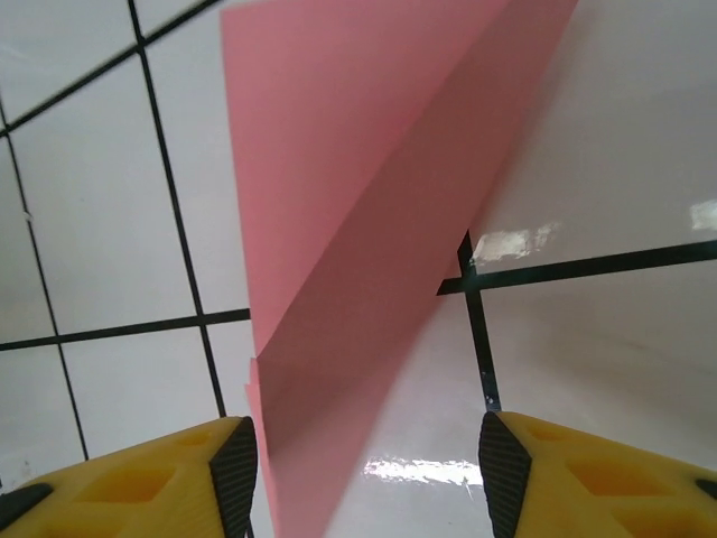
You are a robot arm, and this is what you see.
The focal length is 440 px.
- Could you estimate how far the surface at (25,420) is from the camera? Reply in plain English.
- The surface at (25,420) is at a depth of 23.7 cm.
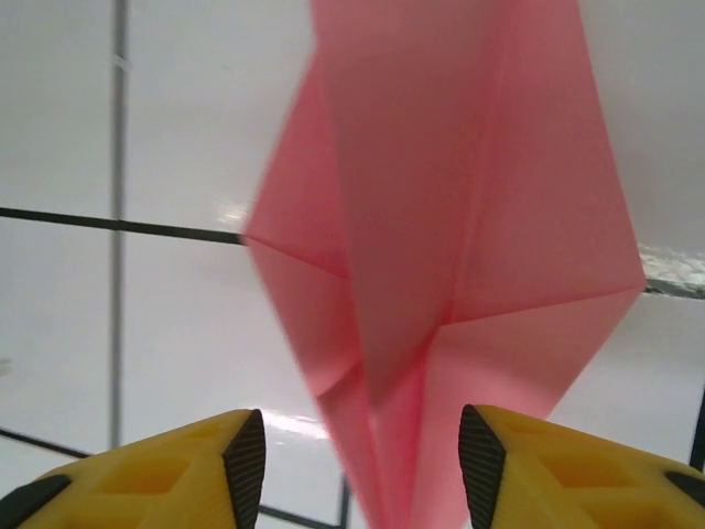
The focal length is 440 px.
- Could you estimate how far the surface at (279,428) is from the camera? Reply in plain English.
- The surface at (279,428) is at a depth of 15.7 cm.
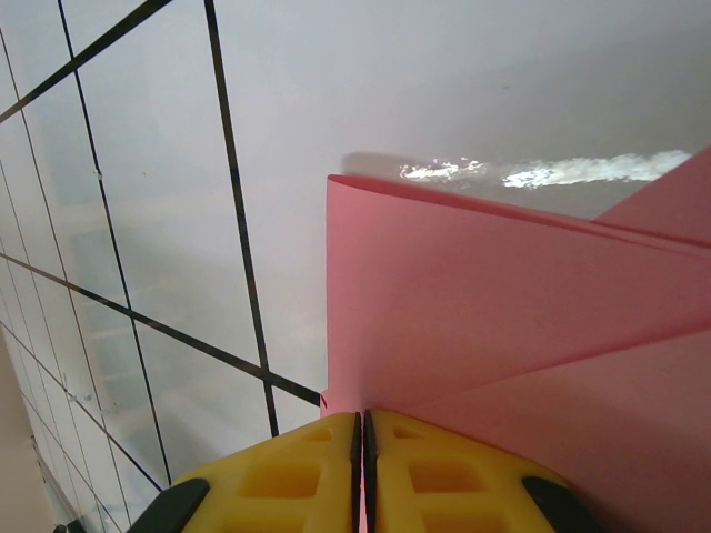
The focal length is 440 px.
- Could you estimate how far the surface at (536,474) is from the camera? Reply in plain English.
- The surface at (536,474) is at a depth of 6.3 cm.
